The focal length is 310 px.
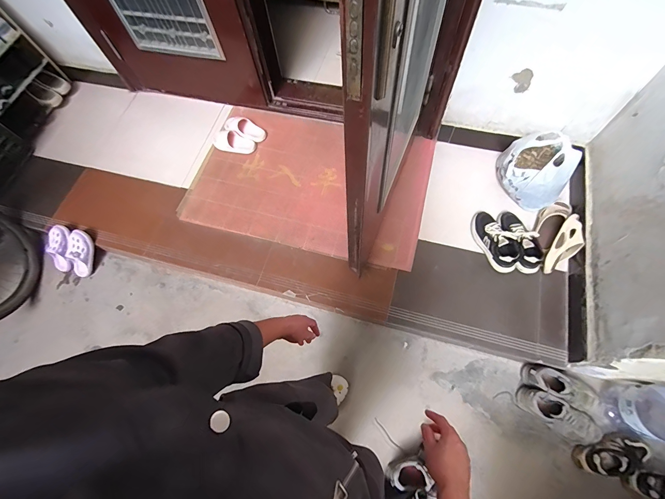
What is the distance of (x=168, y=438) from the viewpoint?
0.670 ft

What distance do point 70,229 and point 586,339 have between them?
232.1cm

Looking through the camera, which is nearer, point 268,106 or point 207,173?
point 207,173

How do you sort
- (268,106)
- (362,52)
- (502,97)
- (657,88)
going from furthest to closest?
(268,106), (502,97), (657,88), (362,52)

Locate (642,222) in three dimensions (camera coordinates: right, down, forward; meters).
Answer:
(1.033, -0.089, 1.039)

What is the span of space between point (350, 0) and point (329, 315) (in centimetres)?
122.3

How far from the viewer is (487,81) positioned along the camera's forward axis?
132.3 cm

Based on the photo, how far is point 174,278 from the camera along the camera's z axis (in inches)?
62.52

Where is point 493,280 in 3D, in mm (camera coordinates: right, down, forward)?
(727, 139, 1408)

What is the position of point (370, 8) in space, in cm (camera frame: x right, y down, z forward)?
(5.1, -32.2, 41.8)

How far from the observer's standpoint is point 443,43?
4.025 feet

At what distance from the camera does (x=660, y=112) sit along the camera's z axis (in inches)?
41.44

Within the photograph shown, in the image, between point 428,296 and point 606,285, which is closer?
point 606,285

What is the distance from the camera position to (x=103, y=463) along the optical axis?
0.586 ft

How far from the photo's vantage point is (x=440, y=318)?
144.1 cm

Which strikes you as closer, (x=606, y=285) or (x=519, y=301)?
(x=606, y=285)

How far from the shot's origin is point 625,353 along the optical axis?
3.211ft

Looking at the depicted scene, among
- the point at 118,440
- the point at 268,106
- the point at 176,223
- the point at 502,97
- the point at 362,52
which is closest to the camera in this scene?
the point at 118,440

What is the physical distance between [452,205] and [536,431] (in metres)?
1.075

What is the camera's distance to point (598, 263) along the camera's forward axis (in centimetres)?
120.6

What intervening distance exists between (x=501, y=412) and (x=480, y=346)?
0.885ft

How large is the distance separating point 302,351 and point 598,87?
64.18 inches

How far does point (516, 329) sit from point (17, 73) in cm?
288.7
